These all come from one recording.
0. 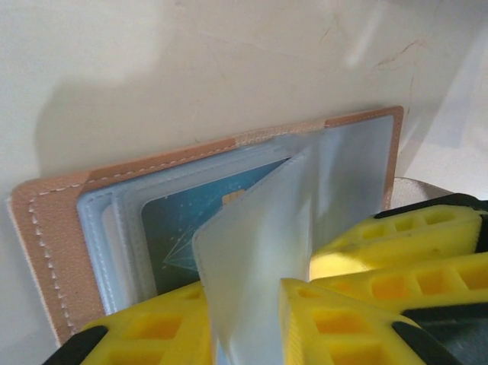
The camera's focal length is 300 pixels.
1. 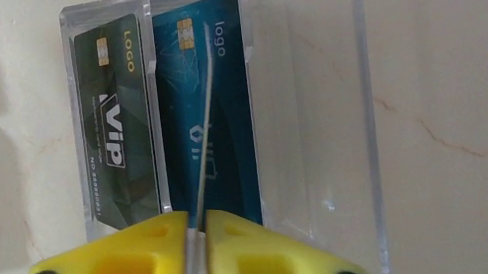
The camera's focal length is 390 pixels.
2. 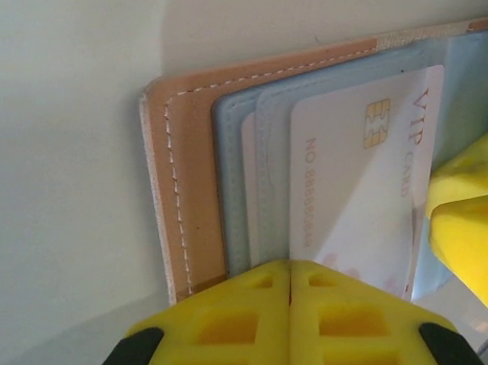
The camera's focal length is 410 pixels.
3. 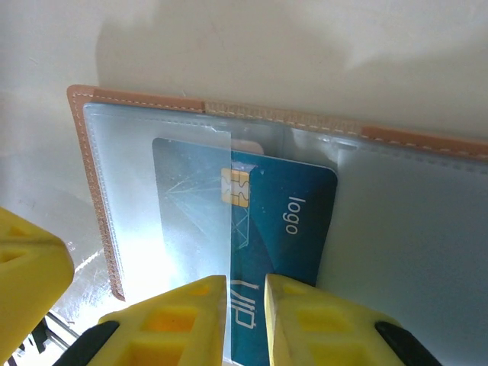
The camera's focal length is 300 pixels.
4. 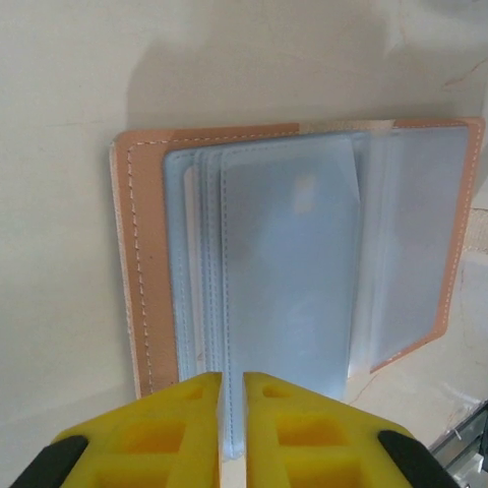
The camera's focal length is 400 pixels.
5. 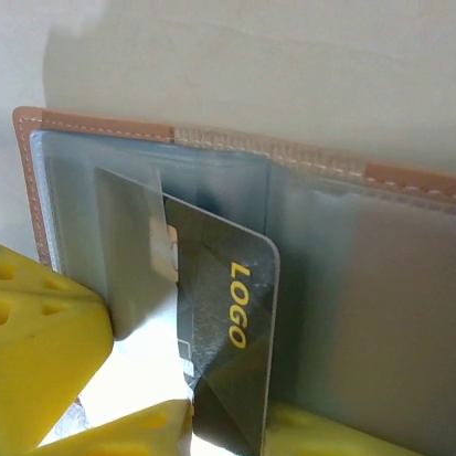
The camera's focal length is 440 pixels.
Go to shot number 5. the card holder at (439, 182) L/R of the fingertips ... Right.
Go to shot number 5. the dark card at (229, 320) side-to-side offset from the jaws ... Right: 1 millimetre.
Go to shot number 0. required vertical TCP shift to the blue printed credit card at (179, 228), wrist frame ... Up: 26 millimetres.
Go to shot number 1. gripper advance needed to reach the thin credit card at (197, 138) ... 50 millimetres.
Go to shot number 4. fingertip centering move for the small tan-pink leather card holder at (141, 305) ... Left: 23 millimetres, up: 15 millimetres.
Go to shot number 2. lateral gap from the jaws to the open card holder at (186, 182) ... Left: 19 millimetres.
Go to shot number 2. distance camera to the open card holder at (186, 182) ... 73 millimetres.
